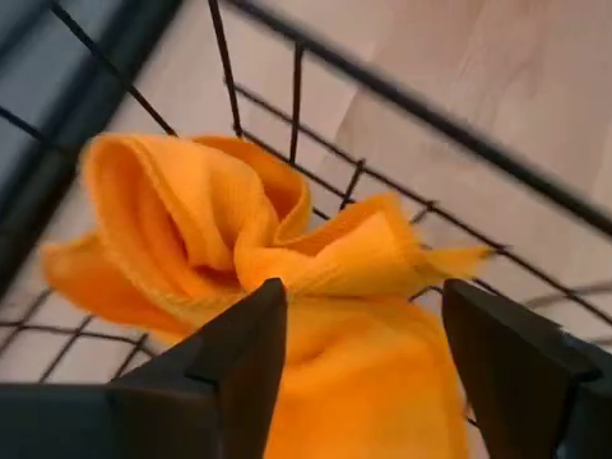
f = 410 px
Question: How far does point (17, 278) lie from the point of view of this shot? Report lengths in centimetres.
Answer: 21.2

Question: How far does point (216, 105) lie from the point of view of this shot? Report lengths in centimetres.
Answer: 23.5

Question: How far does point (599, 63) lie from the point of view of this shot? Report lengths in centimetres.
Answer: 24.2

